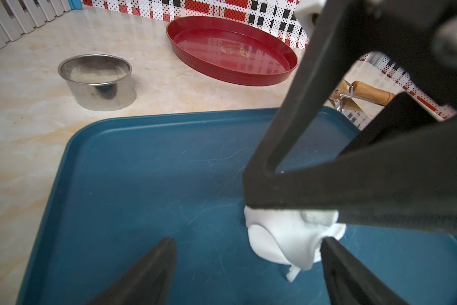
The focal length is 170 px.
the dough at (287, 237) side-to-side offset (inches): right: 0.9
